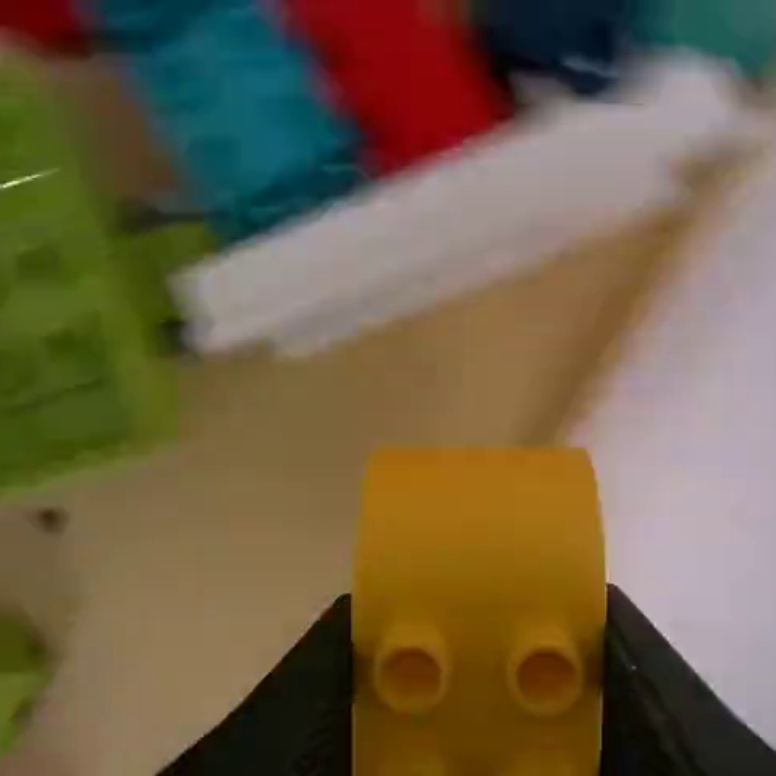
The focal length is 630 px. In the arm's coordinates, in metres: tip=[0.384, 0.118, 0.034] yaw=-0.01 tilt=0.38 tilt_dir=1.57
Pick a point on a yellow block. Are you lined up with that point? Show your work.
Yellow block: at (479, 542)
Spot straight below the gripper: (479, 623)
Gap right in the image ≈ 0.000 m
Gap up in the image ≈ 0.016 m
Image right, in the arm's axes = (cos(yaw), sin(yaw)) = (cos(-0.01), sin(-0.01)) = (1.000, -0.010)
Image up, in the arm's axes = (-sin(yaw), cos(yaw)) = (0.010, 1.000)
Move = gap right × image right + gap up × image up = 0.000 × (1.000, -0.010) + 0.016 × (0.010, 1.000) = (0.000, 0.016) m
New position = tip + move = (0.384, 0.118) + (0.000, 0.016) = (0.384, 0.134) m
Distance to move = √(0.000² + 0.016²) = 0.016 m
Lined up (within 0.02 m)? 0.016 < 0.02, so yes
